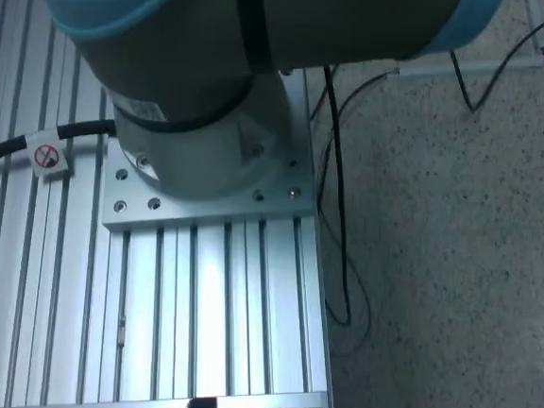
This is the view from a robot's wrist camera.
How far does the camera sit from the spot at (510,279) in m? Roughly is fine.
1.3
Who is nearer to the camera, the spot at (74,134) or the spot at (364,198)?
spot at (74,134)
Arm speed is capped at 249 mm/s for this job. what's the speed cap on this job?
249 mm/s
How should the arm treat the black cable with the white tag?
Leave it plugged in and keep clear so it doesn't get snagged or pulled.
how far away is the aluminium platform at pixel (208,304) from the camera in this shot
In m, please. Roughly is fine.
0.5
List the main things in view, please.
Robot arm base, mounting plate, grooved table, cables, tag, speckled floor
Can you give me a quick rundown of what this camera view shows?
The view looks down at the base of a grey robot arm with blue caps, bolted through a metal plate onto a grooved aluminium table. A black cable with a white tag runs out from the base. To the right of the table there's a speckled floor with loose dark cables.
